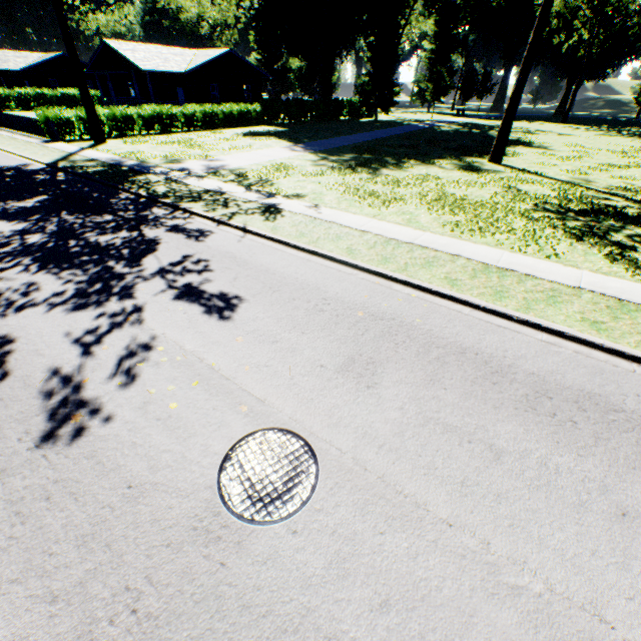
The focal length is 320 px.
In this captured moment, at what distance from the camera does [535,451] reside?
157 inches

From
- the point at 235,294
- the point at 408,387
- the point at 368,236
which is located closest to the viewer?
the point at 408,387

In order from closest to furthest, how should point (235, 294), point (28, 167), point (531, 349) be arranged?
point (531, 349) → point (235, 294) → point (28, 167)

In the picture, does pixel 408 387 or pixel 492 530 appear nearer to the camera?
pixel 492 530

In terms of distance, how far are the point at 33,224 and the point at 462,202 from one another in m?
14.6

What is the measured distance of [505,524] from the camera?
10.8ft

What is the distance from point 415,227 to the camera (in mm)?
10055

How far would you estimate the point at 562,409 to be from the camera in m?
4.54

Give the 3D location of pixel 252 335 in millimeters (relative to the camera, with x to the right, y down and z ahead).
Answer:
(-1201, 258, 5695)

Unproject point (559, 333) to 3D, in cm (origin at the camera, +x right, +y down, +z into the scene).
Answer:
(440, 23, 590)

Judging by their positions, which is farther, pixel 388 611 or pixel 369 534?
pixel 369 534

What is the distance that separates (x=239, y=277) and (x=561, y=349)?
6502 millimetres

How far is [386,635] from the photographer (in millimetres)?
2605

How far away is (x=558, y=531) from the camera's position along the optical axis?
3260 millimetres

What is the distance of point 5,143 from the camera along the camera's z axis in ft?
68.3

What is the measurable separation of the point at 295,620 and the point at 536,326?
5.99 m

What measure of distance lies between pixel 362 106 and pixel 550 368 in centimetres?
4881

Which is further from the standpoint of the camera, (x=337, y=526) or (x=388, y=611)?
(x=337, y=526)

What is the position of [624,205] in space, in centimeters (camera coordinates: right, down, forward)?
(1243, -469, 1310)

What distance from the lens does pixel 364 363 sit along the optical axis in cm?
519

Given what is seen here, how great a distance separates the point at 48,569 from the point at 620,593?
5149 mm

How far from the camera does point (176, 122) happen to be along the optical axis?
28.7 meters

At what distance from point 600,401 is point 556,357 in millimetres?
952
